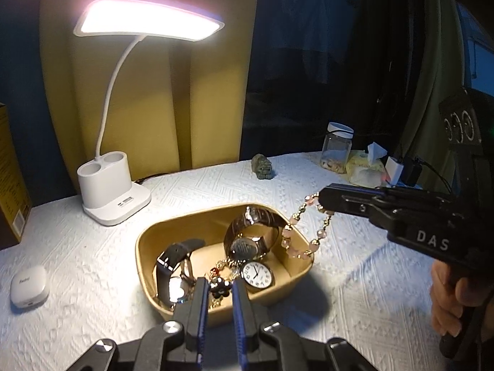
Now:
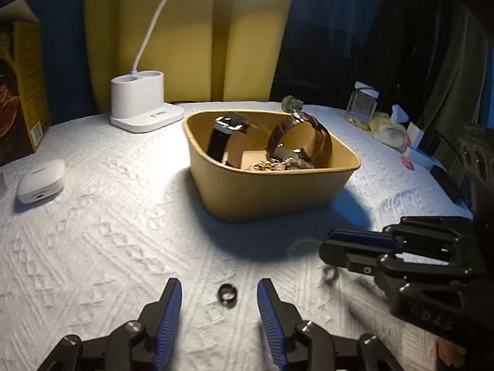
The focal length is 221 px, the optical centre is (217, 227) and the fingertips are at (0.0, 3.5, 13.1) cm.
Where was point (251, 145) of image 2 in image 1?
[209, 240]
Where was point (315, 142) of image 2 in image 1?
[272, 234]
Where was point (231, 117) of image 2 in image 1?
[169, 256]
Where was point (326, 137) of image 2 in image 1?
[282, 232]
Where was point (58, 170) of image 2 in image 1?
[41, 280]
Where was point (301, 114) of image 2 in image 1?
[253, 212]
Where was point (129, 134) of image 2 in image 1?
[100, 227]
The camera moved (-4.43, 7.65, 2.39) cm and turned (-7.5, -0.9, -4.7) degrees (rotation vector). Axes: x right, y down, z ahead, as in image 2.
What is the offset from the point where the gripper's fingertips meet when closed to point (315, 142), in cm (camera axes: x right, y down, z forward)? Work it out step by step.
Match in image 1: (272, 234)
Lens distortion: too large to triangulate
Estimated depth ≈ 22.2 cm
Right of the camera ≈ 11.2 cm
Down from the camera ≈ -9.8 cm
From the fingertips = (right, down, depth) − fingertips = (11.2, -9.8, 22.2) − (0.0, 3.5, 13.1) = (11.2, -13.3, 9.1) cm
Would closing now pinch that exact spot? no
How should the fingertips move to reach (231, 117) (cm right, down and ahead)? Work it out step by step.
Match in image 1: (169, 256)
Lens distortion: too large to triangulate
Estimated depth ≈ 14.6 cm
Right of the camera ≈ 1.0 cm
Down from the camera ≈ -8.0 cm
From the fingertips = (right, down, depth) − fingertips = (1.0, -8.0, 14.6) − (0.0, 3.5, 13.1) = (1.0, -11.5, 1.5) cm
Would closing now pinch that exact spot? no
